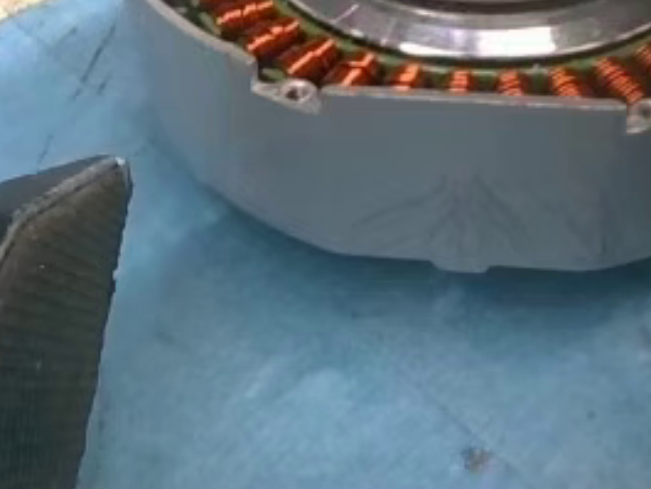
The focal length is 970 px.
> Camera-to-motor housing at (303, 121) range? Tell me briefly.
About 9.4 centimetres from the camera.
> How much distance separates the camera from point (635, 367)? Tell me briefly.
11.1 centimetres.
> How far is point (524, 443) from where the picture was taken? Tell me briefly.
Roughly 10.6 centimetres from the viewpoint.
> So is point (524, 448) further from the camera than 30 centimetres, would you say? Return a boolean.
false
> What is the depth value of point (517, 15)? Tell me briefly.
Somewhere near 10.5 centimetres.
